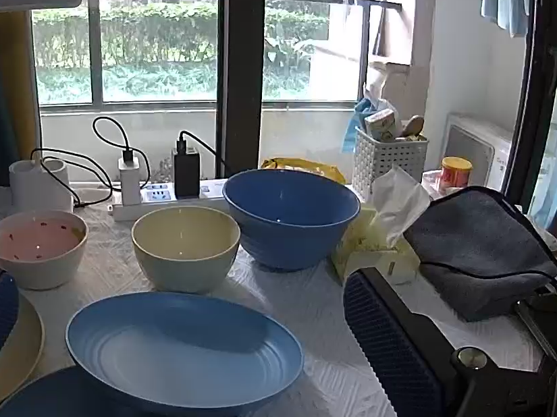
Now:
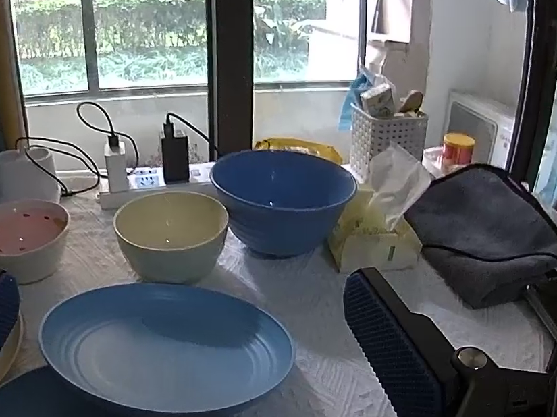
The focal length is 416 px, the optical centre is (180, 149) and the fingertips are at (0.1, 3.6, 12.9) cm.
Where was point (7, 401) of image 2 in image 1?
[32, 399]
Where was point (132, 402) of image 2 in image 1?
[153, 398]
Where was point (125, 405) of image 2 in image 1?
[147, 400]
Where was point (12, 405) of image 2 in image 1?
[38, 403]
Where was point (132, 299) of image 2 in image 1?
[149, 307]
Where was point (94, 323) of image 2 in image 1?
[114, 328]
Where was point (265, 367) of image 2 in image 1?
[275, 371]
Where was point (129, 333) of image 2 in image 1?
[147, 338]
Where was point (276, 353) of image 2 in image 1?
[285, 358]
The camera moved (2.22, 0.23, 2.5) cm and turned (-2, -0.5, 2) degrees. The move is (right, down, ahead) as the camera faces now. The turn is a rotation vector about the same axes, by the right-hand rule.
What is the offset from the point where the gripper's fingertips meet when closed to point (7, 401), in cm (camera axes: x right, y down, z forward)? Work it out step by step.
Match in image 1: (32, 399)
Lens distortion: too large to triangulate
Depth by eye ≈ 25.2 cm
Right of the camera ≈ -13.1 cm
Down from the camera ≈ 19.0 cm
Offset = (right, down, depth) − fingertips = (-13.1, 19.0, 25.2) − (0.1, 3.6, 12.9) = (-13.2, 15.4, 12.3) cm
Between the fingers? no
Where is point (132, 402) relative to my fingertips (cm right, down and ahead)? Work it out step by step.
Match in image 1: (153, 398)
Lens distortion: too large to triangulate
Depth by eye ≈ 26.1 cm
Right of the camera ≈ -3.5 cm
Down from the camera ≈ 18.4 cm
Offset = (right, down, depth) − fingertips = (-3.5, 18.4, 26.1) − (0.1, 3.6, 12.9) = (-3.6, 14.8, 13.2) cm
Between the fingers? no
